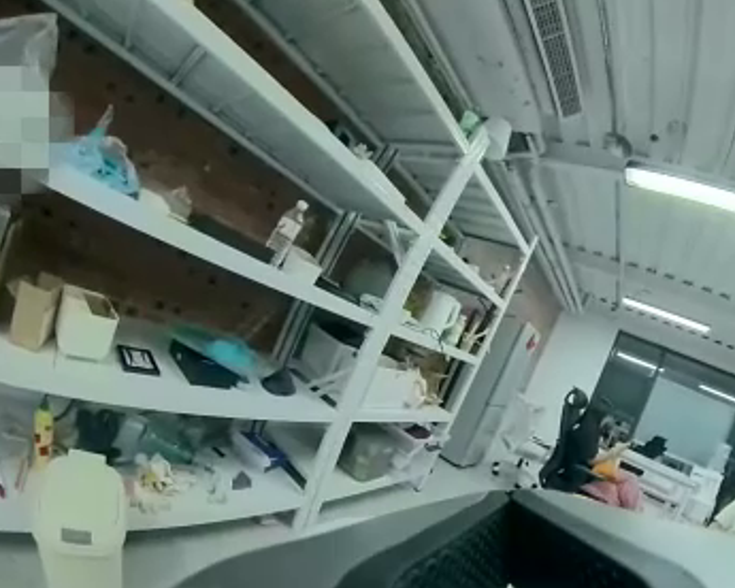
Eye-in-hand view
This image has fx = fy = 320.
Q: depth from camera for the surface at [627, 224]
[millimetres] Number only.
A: 2415
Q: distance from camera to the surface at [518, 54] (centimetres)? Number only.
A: 138.7
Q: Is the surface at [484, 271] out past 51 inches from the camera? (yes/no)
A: yes
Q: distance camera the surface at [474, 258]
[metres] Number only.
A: 2.736
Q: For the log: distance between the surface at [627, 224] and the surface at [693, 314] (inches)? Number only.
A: 74.6
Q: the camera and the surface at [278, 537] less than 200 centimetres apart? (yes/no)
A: yes
